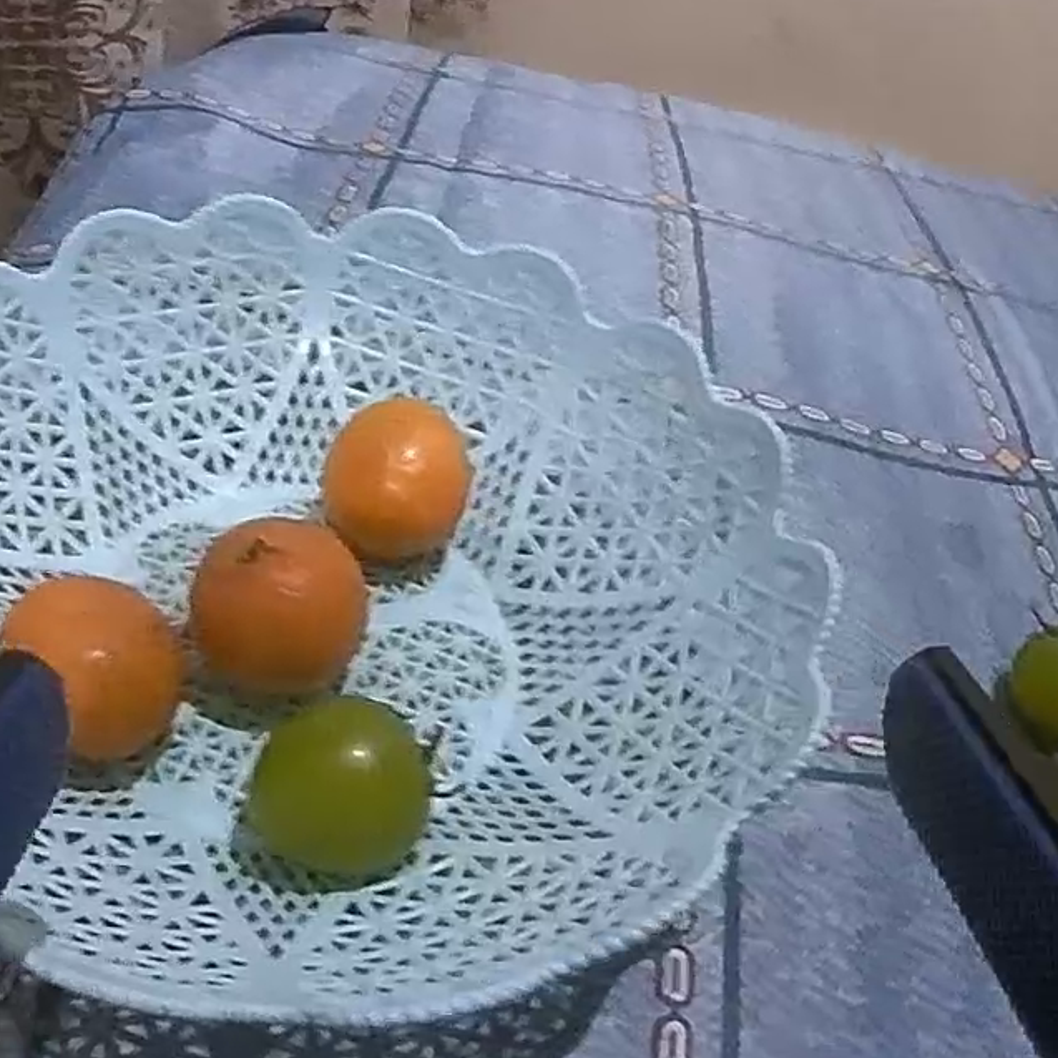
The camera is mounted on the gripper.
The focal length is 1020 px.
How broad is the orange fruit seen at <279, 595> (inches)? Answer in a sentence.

To grasp the orange fruit seen at <279, 595>, the gripper must open about 1.5 inches.

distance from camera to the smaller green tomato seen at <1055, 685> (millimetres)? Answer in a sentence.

The estimated depth of the smaller green tomato seen at <1055, 685> from the camera is 227 millimetres.

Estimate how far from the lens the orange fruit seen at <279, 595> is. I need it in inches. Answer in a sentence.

In camera coordinates, the orange fruit seen at <279, 595> has a depth of 7.9 inches.

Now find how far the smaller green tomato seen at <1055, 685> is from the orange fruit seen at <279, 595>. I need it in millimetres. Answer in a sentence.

Going straight from the orange fruit seen at <279, 595> to the smaller green tomato seen at <1055, 685> covers 196 millimetres.

